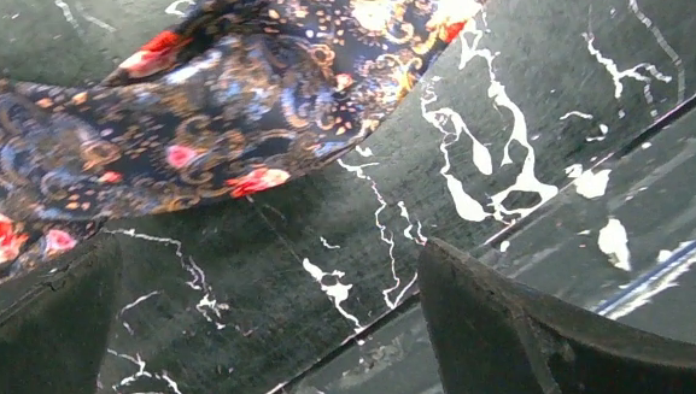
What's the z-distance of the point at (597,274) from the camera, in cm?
26 centimeters.
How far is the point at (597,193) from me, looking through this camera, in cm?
24 centimeters.
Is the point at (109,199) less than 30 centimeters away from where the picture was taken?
Yes.
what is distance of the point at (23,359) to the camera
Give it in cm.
9 centimeters.
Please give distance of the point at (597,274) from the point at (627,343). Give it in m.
0.19 meters.
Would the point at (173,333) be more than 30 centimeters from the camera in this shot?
No.
